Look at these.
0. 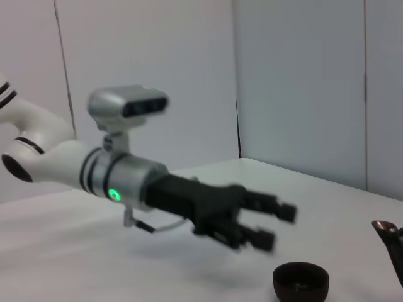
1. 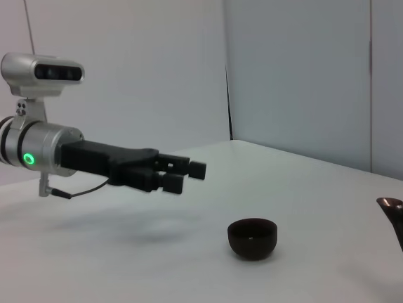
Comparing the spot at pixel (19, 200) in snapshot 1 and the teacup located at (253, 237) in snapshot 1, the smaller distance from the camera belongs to the teacup located at (253, 237) in snapshot 1.
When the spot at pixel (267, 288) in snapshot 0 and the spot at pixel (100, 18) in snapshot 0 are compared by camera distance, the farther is the spot at pixel (100, 18) in snapshot 0.
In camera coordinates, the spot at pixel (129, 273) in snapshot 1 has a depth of 421 millimetres.
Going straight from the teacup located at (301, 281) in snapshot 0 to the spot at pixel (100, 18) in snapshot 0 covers 651 millimetres.
